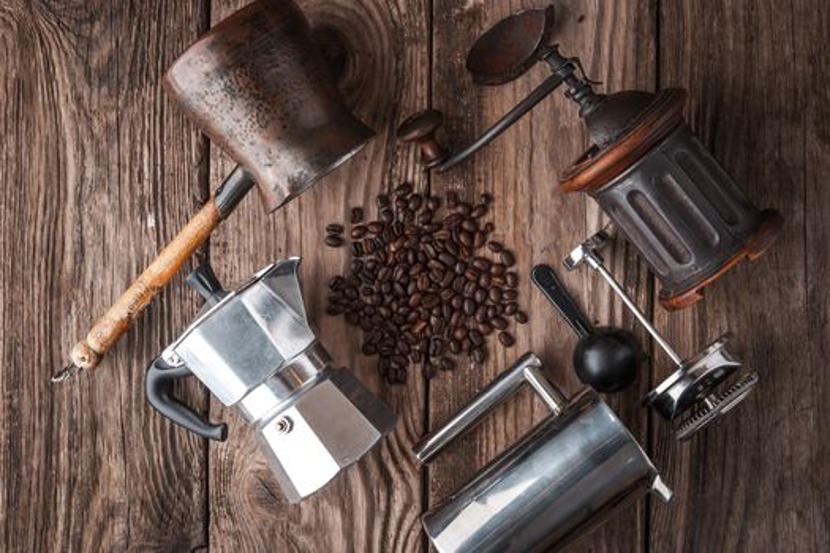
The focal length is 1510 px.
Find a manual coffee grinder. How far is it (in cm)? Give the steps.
Position in the image: (623, 161)
Endpoints: (471, 51), (756, 256)
Apparent size = √((756 − 471)² + (256 − 51)²) = 351 px
True size ≈ 22.1 cm
Distance from the camera = focal length × true size ÷ apparent size = 1510 × 22.1 ÷ 351 = 95.1 cm
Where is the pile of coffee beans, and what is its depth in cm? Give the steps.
Position in the image: (426, 282)
Endpoints: (351, 218), (509, 346)
Apparent size = √((509 − 351)² + (346 − 218)²) = 203 px
True size ≈ 14.0 cm
Distance from the camera = focal length × true size ÷ apparent size = 1510 × 14.0 ÷ 203 = 104.1 cm
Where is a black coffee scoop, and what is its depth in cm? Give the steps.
Position in the image: (595, 343)
Endpoints: (535, 267), (628, 384)
Apparent size = √((628 − 535)² + (384 − 267)²) = 149 px
True size ≈ 9.9 cm
Distance from the camera = focal length × true size ÷ apparent size = 1510 × 9.9 ÷ 149 = 100.3 cm
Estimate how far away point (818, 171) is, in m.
1.02
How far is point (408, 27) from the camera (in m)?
1.05
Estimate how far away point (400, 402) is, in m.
1.04
